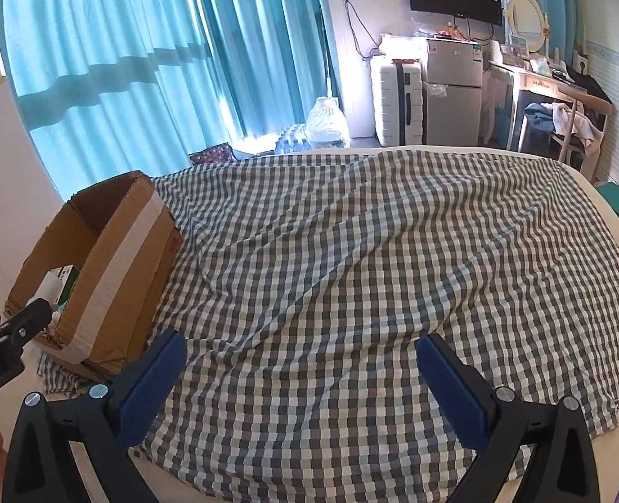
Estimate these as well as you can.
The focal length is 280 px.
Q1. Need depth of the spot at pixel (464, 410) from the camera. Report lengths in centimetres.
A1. Its depth is about 6.4 centimetres.

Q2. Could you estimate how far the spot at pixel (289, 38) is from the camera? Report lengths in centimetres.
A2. Close to 158.0 centimetres.

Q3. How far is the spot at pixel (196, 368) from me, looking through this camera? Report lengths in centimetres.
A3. Somewhere near 28.3 centimetres.

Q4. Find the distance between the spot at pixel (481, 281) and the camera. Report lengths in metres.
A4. About 0.297 metres from the camera.

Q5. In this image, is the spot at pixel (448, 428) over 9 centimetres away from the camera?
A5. Yep

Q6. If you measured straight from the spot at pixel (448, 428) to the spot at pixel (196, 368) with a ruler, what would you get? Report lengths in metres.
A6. Roughly 0.278 metres in a straight line.

